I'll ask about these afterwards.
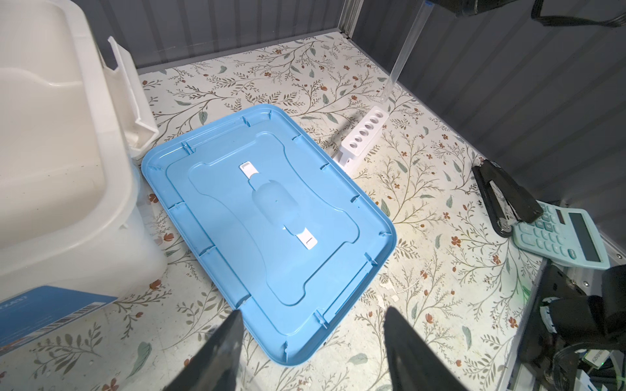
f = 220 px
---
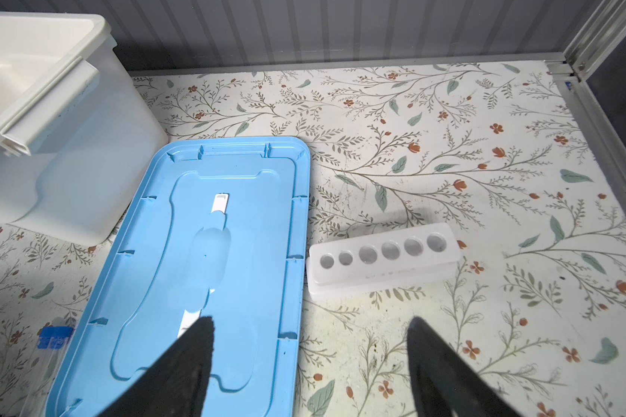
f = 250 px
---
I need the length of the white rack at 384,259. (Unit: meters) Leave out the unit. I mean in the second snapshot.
0.145
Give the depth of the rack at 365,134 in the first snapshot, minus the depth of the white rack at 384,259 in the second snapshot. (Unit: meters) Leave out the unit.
0.160
